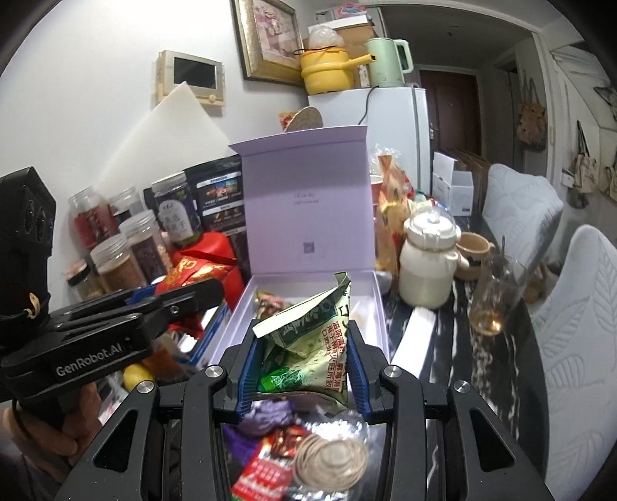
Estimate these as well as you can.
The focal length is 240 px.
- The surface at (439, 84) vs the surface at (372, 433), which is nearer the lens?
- The surface at (372, 433).
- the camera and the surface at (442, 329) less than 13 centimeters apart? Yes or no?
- No.
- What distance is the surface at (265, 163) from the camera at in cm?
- ~38.7 centimeters.
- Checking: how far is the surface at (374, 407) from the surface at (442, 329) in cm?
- ~33.5 centimeters.
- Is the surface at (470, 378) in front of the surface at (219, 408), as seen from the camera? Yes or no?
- No.
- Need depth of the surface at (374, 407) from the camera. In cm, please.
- ~6.1 centimeters.
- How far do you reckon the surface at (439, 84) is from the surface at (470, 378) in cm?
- ~387.2 centimeters.
